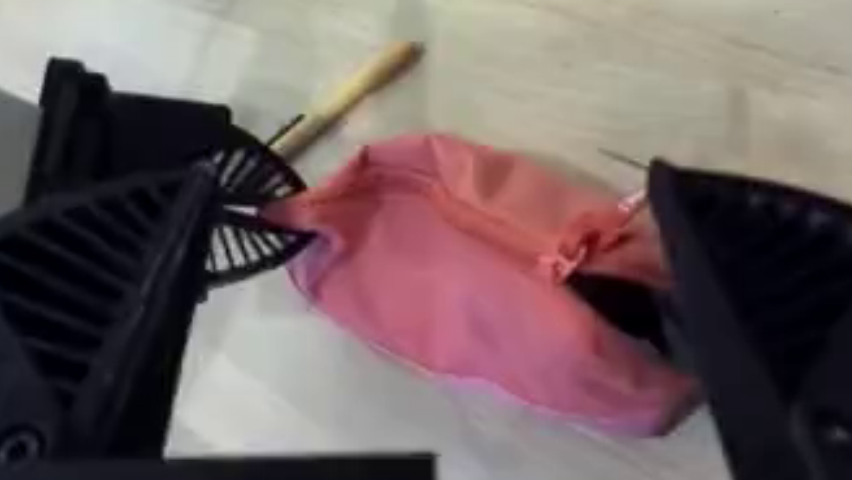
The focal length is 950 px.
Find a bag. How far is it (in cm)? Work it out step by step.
Location: (453, 260)
Edge pixels: (456, 380), (526, 163)
Span in the image = √((526 − 456)² + (380 − 163)²) = 228 px
Real span ≈ 9.6 cm
Distance from the camera = focal length × real span ÷ span in the image = 950 × 9.6 ÷ 228 = 40.0 cm
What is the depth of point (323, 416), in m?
0.495
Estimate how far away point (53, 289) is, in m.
0.144
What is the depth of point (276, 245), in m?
0.448
